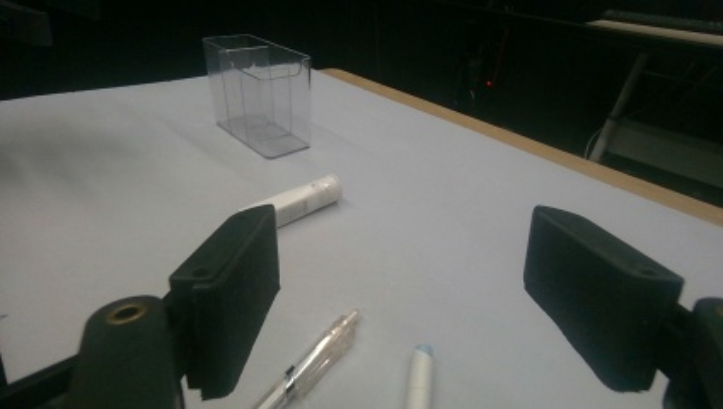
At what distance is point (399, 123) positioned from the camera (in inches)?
20.56

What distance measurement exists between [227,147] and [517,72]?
1.85 metres

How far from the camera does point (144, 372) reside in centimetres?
4.5

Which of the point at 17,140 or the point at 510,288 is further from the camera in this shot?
the point at 17,140

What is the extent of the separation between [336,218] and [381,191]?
64 millimetres

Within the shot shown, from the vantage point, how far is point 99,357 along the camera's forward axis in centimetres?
4.8

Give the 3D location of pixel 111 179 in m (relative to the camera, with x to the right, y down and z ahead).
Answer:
(-0.233, -0.023, 0.344)

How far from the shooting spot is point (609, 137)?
151.1cm

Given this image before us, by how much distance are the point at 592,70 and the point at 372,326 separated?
173.9 cm

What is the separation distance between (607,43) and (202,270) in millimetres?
1208

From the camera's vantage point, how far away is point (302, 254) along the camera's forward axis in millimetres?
281

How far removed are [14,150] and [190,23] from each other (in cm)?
85.7

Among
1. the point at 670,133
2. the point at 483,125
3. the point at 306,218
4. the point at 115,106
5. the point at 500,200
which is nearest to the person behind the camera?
the point at 306,218

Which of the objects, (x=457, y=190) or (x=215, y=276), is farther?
(x=457, y=190)

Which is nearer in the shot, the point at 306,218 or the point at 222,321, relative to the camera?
the point at 222,321

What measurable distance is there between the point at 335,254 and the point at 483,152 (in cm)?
26.5

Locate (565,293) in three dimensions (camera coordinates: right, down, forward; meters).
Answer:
(0.046, 0.020, 0.083)

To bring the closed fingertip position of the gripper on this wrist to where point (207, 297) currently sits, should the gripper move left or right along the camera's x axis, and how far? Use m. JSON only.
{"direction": "left", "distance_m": 0.034}

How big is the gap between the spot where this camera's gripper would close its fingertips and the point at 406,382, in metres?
0.13

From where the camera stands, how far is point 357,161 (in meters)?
0.42

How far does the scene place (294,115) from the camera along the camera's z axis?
40.1 centimetres

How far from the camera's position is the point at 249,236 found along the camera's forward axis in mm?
75

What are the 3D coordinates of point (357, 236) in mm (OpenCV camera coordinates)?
(-4, 26, 305)

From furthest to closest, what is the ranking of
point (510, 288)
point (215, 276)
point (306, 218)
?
point (306, 218), point (510, 288), point (215, 276)

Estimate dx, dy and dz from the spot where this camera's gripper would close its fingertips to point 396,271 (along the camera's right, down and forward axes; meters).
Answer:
(0.017, 0.043, 0.161)

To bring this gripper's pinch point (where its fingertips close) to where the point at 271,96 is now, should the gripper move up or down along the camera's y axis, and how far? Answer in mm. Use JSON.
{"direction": "up", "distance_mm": 115}

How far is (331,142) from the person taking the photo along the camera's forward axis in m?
0.45
